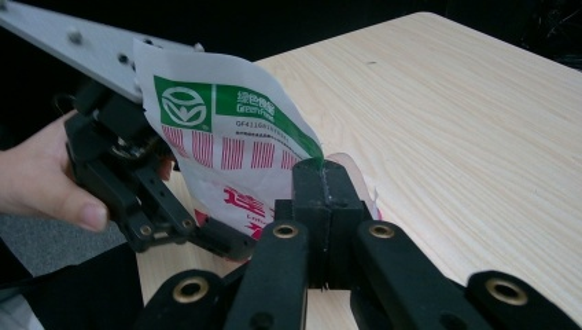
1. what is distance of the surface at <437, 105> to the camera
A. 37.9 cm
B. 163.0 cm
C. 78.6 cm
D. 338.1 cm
A
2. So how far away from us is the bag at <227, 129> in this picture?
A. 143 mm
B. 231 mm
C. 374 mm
A
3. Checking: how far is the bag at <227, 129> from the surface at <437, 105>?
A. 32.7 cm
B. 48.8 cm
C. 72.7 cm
A
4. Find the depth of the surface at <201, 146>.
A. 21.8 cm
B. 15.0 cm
B
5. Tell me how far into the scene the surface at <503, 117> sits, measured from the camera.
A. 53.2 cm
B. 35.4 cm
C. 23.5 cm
B
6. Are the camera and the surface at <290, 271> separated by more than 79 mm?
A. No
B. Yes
A
